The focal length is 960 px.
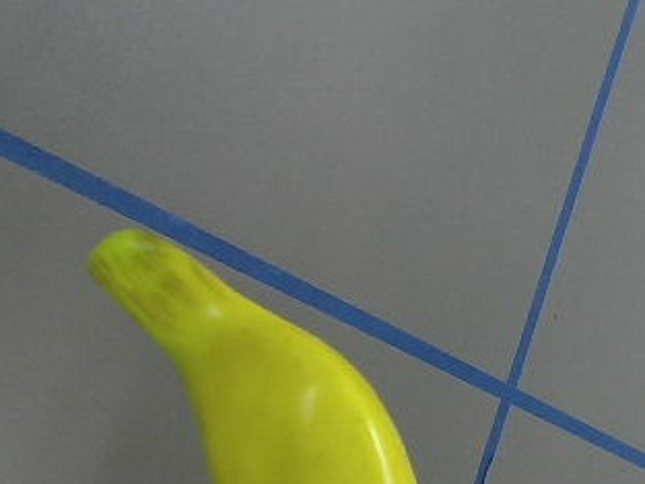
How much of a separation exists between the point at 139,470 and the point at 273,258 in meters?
0.12

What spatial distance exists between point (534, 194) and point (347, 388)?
0.43 meters

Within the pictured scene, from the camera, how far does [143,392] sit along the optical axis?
1.380 feet

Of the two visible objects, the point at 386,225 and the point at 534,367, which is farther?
the point at 534,367

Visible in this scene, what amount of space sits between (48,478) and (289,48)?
0.738 feet

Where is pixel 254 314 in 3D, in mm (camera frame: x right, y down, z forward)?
(-13, 14, 187)

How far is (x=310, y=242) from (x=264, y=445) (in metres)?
0.31

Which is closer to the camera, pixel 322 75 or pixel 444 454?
pixel 322 75

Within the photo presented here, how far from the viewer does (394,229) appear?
20.28 inches

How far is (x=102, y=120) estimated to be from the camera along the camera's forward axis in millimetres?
392

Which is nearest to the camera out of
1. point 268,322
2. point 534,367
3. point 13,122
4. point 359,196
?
point 268,322

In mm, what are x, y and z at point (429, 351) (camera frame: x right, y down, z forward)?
(58, 60, 543)

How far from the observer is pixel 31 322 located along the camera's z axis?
0.38 m

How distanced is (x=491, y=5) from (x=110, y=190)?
0.861ft

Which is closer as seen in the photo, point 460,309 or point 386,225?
point 386,225

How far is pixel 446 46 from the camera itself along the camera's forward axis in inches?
20.79

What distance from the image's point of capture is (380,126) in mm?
501

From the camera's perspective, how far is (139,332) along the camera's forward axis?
16.36 inches

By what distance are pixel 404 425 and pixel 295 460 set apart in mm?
372

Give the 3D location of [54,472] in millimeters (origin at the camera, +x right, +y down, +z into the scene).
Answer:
(-112, 97, 395)

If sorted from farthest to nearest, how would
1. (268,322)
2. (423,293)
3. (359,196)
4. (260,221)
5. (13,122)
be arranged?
(423,293)
(359,196)
(260,221)
(13,122)
(268,322)

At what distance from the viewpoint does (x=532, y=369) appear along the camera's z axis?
60.7cm

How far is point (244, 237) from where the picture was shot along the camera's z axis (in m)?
0.45
